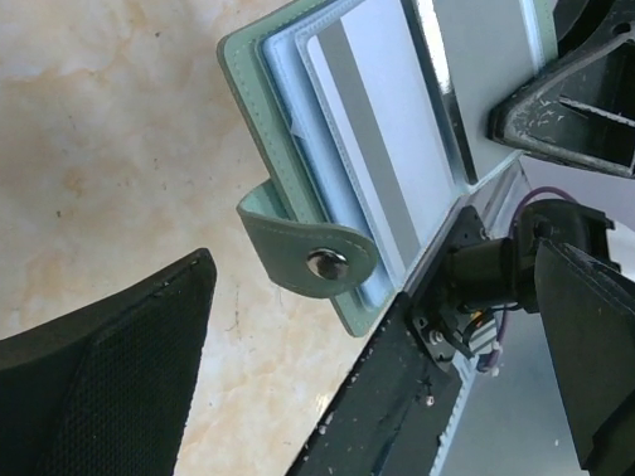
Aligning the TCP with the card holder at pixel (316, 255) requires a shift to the left.
